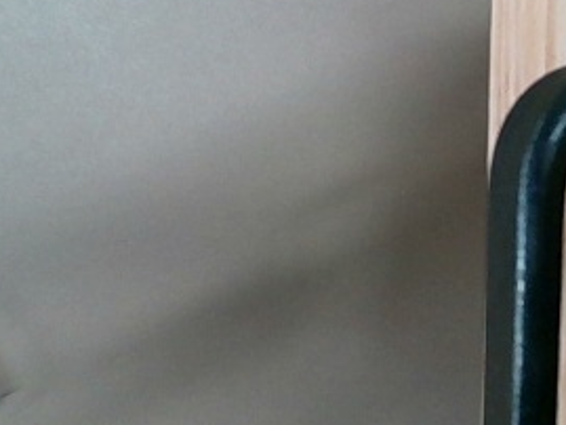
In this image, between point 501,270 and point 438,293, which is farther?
point 438,293

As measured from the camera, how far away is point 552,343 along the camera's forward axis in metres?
0.115

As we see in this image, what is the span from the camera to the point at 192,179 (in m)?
0.357

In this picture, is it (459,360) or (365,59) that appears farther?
(459,360)

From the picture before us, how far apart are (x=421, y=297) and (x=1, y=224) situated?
19.1cm

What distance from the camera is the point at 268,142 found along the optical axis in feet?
1.179

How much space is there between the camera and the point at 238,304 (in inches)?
14.63

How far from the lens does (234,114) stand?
354mm

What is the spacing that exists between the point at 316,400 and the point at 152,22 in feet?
0.616

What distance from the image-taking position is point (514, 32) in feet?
0.594

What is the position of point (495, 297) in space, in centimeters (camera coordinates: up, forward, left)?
(-1.3, 11.9, -3.1)

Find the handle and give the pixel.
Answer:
(527, 358)

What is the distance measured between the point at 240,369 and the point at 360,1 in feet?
0.572

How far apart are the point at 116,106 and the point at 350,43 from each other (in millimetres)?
104

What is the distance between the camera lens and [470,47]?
1.200 ft

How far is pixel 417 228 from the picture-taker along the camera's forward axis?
1.243ft

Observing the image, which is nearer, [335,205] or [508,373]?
[508,373]

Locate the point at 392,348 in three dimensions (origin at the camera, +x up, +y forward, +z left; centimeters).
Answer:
(-6.4, 38.8, -5.2)
